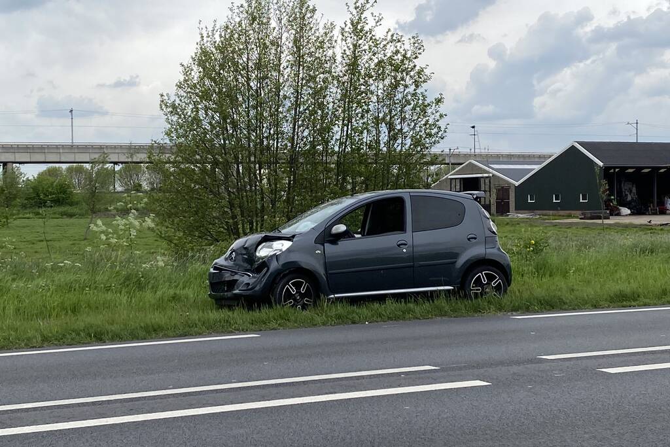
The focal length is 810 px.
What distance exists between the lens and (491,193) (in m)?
76.0

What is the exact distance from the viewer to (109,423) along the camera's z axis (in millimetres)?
5480

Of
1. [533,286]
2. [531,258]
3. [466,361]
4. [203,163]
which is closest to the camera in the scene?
[466,361]

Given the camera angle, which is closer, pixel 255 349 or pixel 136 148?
pixel 255 349

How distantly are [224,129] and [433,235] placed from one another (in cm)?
1135

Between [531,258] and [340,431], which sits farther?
[531,258]

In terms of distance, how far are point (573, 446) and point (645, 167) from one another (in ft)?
201

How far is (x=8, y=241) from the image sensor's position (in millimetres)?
15953

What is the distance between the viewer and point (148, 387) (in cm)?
665

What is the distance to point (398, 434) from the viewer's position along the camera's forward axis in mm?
5129

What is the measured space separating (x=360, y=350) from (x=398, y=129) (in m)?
14.7

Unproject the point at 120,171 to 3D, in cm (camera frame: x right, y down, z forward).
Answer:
(-1719, -420, 6500)

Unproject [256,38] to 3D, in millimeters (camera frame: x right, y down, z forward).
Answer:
(-2120, -5021, 21969)

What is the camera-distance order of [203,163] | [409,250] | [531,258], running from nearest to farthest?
[409,250], [531,258], [203,163]

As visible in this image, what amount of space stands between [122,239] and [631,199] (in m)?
58.0

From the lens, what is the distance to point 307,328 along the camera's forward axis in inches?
397

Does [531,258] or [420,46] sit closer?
[531,258]

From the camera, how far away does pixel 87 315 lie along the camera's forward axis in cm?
1095

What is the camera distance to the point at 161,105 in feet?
71.6

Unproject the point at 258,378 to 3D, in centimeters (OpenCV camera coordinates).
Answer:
(-65, 133, 694)

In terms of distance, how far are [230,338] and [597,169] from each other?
124 ft

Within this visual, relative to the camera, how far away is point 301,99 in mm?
21797

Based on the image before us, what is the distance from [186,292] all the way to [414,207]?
374cm
